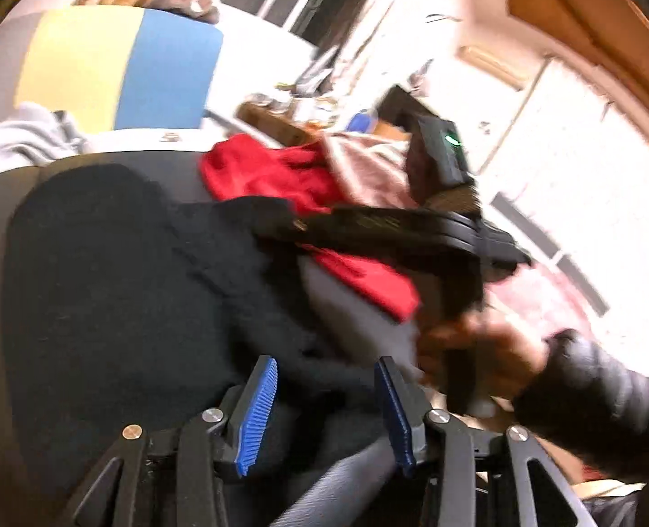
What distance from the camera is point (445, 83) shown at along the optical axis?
261.3 centimetres

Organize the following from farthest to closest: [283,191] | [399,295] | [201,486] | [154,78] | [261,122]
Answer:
[261,122]
[154,78]
[283,191]
[399,295]
[201,486]

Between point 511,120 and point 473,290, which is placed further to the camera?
point 511,120

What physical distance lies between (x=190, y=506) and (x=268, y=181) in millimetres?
456

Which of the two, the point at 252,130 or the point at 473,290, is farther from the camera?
the point at 252,130

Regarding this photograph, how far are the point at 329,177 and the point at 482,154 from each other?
3.178 m

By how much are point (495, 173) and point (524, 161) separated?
42.5 centimetres

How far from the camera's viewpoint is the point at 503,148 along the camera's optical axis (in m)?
2.615

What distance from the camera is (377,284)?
14.05 inches

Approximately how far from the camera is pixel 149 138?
64.3 centimetres

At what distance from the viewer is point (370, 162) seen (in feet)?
1.528

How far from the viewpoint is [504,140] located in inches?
101.28

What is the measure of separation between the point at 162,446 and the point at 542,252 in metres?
3.590

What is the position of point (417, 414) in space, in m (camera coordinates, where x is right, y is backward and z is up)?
(0.029, -0.073, -0.046)

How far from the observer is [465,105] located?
2.614 metres

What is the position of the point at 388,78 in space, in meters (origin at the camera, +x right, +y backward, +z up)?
(0.544, -2.002, 1.622)

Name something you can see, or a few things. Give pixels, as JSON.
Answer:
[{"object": "black garment", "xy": [118, 289]}]

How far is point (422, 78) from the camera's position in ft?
5.598
